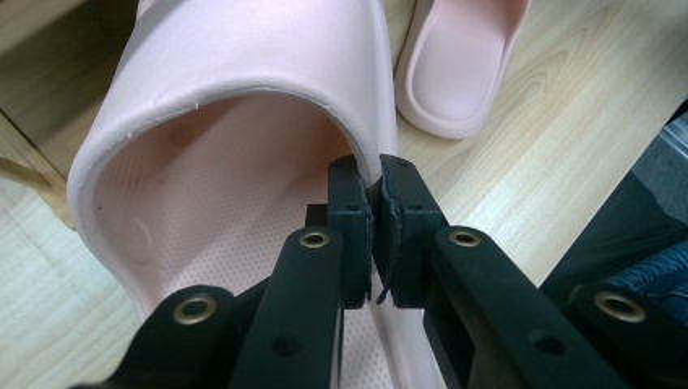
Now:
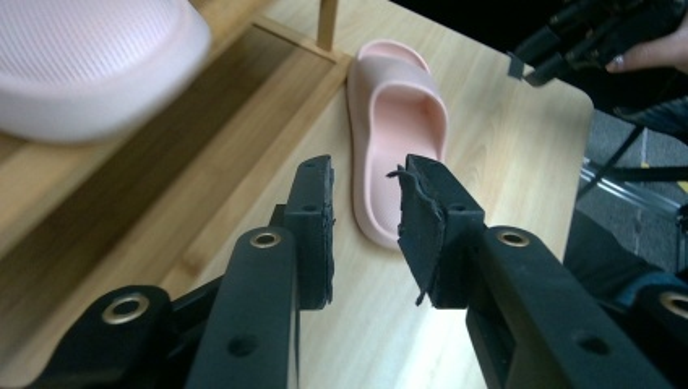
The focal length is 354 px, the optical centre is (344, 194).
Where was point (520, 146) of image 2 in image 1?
[611, 62]
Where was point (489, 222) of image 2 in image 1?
[540, 134]
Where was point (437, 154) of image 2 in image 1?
[504, 46]
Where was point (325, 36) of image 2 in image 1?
out of view
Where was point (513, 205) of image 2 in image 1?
[576, 123]
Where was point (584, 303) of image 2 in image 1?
on the gripper
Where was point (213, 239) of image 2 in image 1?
hidden
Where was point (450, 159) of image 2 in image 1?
[518, 57]
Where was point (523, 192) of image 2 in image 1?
[593, 112]
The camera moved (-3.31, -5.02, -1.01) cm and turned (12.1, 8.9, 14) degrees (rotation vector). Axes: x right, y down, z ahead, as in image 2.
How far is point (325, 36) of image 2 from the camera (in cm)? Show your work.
Match in image 1: out of view, so can't triangulate
Depth ≈ 42.7 cm
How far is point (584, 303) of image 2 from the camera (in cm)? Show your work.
Match in image 1: it moves with the camera, so can't triangulate
Depth ≈ 5.7 cm
